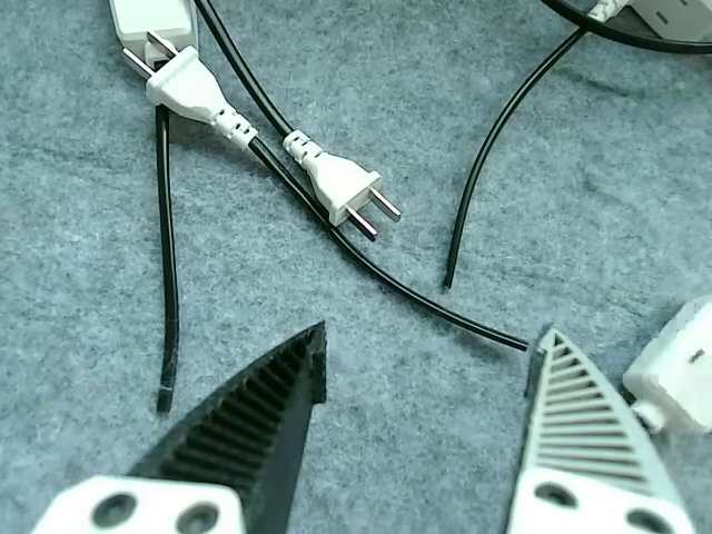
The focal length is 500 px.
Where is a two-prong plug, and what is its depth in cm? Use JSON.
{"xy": [184, 86], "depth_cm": 18.3}
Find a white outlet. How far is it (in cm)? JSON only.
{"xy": [673, 19], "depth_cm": 21.8}
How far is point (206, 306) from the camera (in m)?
0.182
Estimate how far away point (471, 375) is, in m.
0.184
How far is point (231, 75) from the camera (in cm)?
20.5
